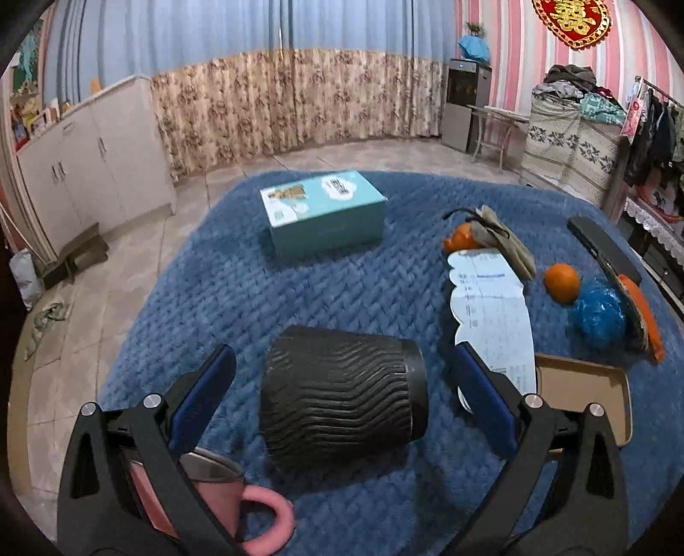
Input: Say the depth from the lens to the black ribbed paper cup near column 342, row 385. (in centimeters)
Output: Around 10.4 centimeters.
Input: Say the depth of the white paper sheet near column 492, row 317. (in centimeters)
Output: Around 15.7 centimeters.
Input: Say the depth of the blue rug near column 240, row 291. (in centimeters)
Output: Around 21.6 centimeters.
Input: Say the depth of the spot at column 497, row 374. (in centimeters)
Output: Around 7.8 centimeters.
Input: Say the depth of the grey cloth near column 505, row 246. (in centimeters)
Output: Around 20.1 centimeters.
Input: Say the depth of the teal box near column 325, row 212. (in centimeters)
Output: Around 22.8 centimeters.
